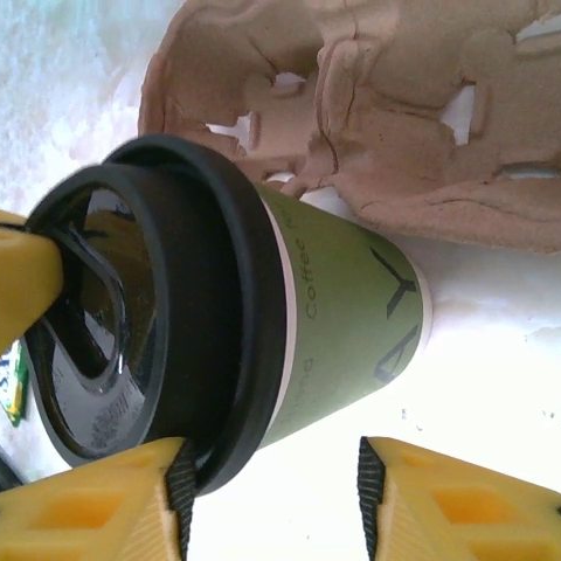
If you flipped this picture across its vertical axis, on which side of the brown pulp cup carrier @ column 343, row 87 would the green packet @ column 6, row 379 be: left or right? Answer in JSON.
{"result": "right"}
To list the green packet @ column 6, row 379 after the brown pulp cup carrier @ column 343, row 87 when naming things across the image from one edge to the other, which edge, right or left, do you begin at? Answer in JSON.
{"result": "right"}
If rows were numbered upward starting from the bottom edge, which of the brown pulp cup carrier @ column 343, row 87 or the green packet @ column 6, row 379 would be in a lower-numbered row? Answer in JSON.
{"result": "the green packet"}
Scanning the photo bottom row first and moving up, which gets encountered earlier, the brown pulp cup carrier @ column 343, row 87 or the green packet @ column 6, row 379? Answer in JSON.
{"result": "the green packet"}
